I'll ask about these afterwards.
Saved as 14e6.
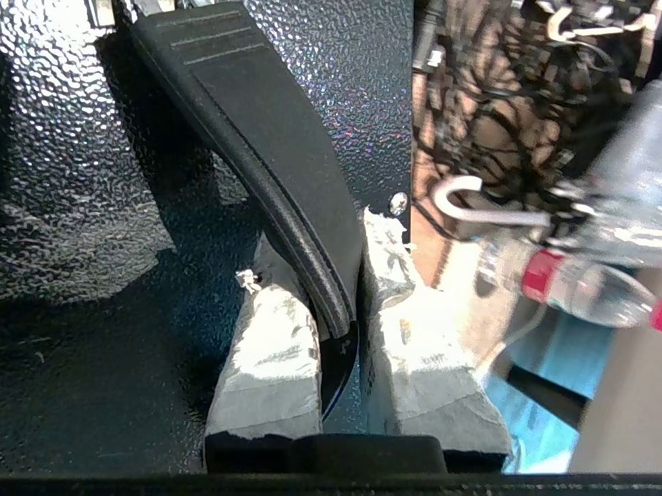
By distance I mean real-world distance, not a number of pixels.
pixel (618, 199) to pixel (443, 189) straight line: 19.2 cm
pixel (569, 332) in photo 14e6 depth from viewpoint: 93.1 cm
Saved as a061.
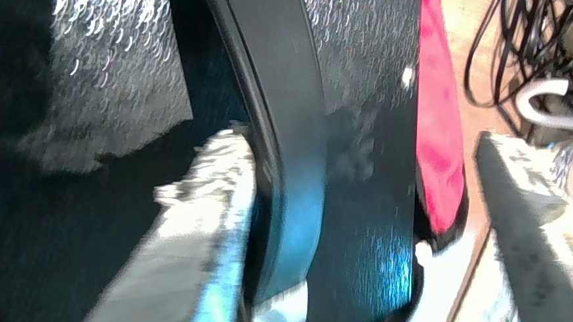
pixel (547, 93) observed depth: 50.0 cm
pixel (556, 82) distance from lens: 50.4 cm
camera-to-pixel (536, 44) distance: 48.4 cm
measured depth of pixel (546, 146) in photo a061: 55.5 cm
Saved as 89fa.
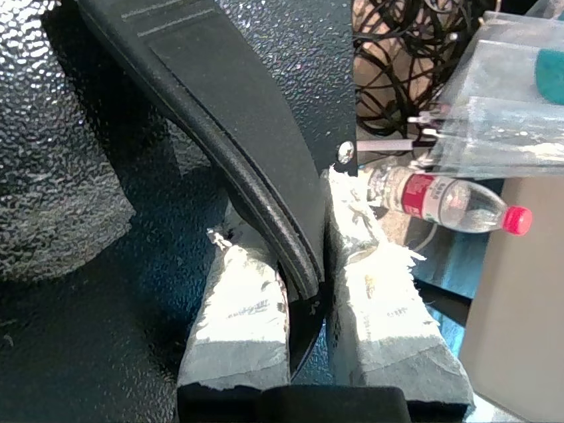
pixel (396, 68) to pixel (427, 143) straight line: 24.7 cm
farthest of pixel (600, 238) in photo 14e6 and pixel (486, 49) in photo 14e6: pixel (486, 49) in photo 14e6
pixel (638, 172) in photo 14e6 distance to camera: 43.8 cm
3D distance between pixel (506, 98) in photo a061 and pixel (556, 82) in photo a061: 8.1 cm
